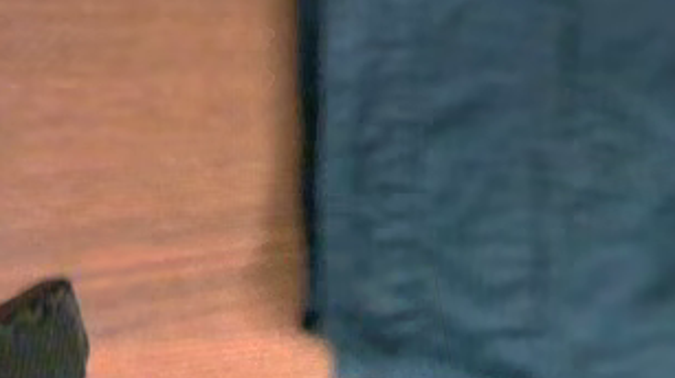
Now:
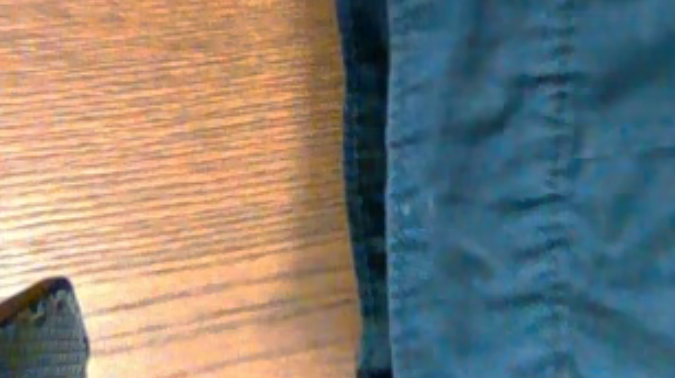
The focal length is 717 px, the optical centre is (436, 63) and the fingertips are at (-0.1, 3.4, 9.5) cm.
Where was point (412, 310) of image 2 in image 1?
[334, 254]
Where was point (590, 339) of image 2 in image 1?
[434, 273]
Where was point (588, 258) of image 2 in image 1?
[429, 224]
